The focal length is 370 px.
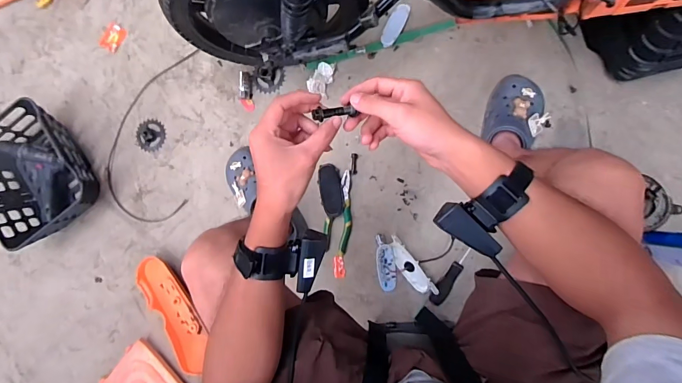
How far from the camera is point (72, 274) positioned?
38.81 inches

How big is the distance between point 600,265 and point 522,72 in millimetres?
604

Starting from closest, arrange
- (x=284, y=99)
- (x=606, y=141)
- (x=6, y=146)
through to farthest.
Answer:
(x=284, y=99) → (x=606, y=141) → (x=6, y=146)

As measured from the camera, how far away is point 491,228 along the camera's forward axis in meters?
0.391

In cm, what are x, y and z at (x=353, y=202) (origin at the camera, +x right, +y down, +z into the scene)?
(2.9, 2.6, 89.4)

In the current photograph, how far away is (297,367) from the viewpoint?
0.457m

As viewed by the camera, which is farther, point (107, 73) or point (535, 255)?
point (107, 73)

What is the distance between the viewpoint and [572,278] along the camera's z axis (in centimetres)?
36.3

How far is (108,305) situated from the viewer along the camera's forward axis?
0.990 m

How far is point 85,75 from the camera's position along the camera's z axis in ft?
3.313

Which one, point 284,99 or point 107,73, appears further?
point 107,73

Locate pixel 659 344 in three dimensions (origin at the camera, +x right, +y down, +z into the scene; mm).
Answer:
(242, 116, 291)

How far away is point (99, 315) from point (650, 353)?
1.152m

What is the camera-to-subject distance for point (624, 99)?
0.832m

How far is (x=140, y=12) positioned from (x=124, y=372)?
3.111 ft

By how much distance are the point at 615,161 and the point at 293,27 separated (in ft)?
1.598

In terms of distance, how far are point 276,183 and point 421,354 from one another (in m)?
0.310

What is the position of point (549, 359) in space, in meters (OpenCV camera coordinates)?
(0.233, 0.187, 0.423)

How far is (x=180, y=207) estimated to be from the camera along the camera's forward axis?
952 mm

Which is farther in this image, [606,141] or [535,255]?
[606,141]

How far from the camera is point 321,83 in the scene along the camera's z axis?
90.9cm

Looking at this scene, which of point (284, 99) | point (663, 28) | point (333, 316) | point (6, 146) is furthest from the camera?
point (6, 146)

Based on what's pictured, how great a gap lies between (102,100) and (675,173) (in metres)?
1.397
